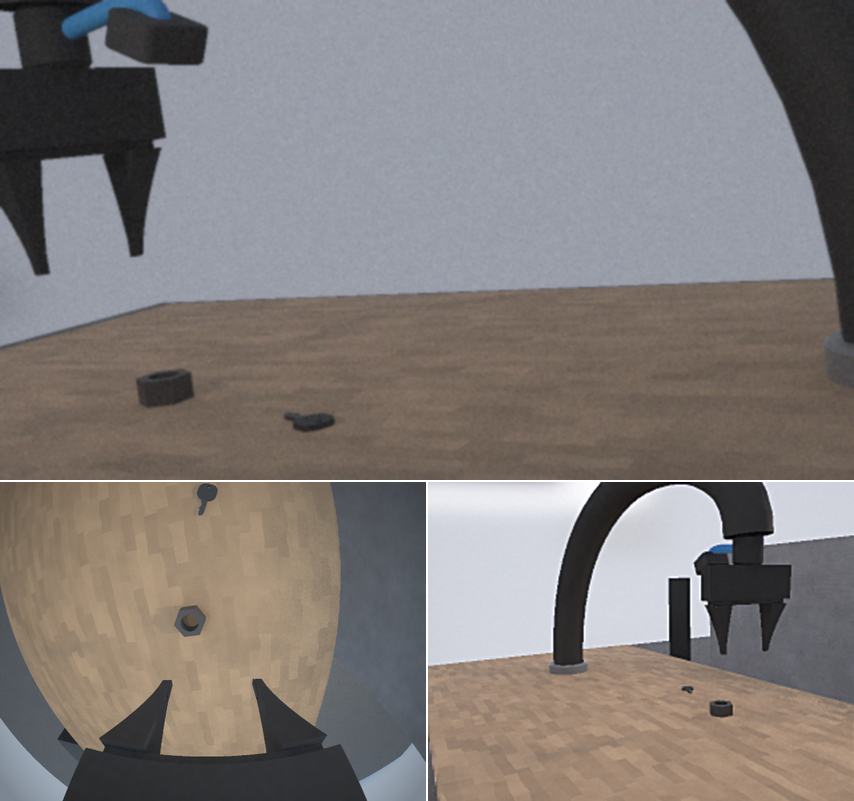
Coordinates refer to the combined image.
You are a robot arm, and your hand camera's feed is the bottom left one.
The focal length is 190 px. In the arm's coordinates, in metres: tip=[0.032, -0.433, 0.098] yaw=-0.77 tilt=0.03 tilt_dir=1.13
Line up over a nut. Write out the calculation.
Nut: at (190, 629)
Where the gripper would land: (212, 636)
Gap right in the image ≈ -0.027 m
Gap up in the image ≈ 0.013 m
Image right, in the arm's axes = (cos(yaw), sin(yaw)) = (cos(-0.77), sin(-0.77)) = (0.718, -0.696)
Image up, in the arm's axes = (-sin(yaw), cos(yaw)) = (0.696, 0.718)
Move = gap right * image right + gap up * image up = -0.027 * (0.718, -0.696) + 0.013 * (0.696, 0.718) = (-0.010, 0.028) m
Goal = tip + move = (0.032, -0.433) + (-0.010, 0.028) = (0.022, -0.405) m
Length of the move = sqrt((-0.010)^2 + 0.028^2) = 0.030 m
Lined up to begin with (within 0.02 m)? 0.030 >= 0.02, so no
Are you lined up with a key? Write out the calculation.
Key: at (206, 495)
Where the gripper would land: (212, 636)
Gap right in the image ≈ -0.005 m
Gap up in the image ≈ 0.171 m
Image right, in the arm's axes = (cos(yaw), sin(yaw)) = (cos(-0.77), sin(-0.77)) = (0.718, -0.696)
Image up, in the arm's axes = (-sin(yaw), cos(yaw)) = (0.696, 0.718)
Move = gap right * image right + gap up * image up = -0.005 * (0.718, -0.696) + 0.171 * (0.696, 0.718) = (0.115, 0.126) m
Goal = tip + move = (0.032, -0.433) + (0.115, 0.126) = (0.147, -0.307) m
Length of the move = sqrt(0.115^2 + 0.126^2) = 0.171 m
Lined up (within 0.02 m)? 0.171 >= 0.02, so no
